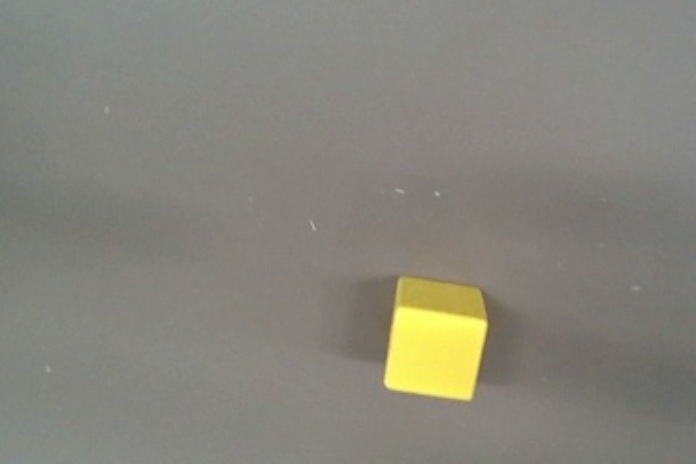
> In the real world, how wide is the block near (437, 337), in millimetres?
52 mm
